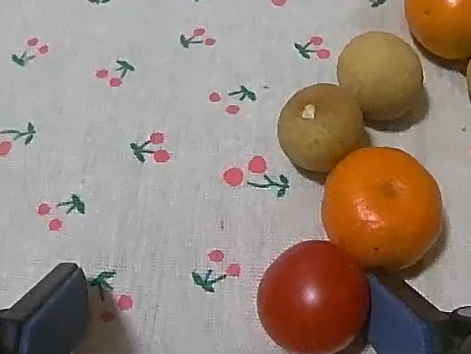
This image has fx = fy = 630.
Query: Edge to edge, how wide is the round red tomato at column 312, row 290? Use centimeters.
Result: I'd say 2.8 cm.
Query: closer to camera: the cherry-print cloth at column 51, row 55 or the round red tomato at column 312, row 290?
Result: It's the round red tomato.
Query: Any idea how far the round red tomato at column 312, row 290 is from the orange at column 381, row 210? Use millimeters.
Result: I'd say 29 mm.
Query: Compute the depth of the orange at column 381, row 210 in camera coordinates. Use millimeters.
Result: The orange at column 381, row 210 sits about 158 mm away.
